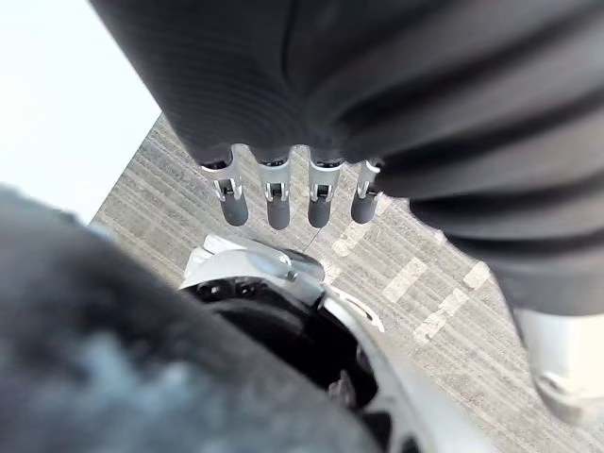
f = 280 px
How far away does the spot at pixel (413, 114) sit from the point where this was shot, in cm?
5.2 cm
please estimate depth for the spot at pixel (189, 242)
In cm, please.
68.9 cm
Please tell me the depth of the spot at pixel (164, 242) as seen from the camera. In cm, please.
69.2 cm
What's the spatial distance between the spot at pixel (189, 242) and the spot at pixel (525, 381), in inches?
36.2 in
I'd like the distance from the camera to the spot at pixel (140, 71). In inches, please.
2.5 in
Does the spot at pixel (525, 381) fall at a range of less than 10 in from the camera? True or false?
false
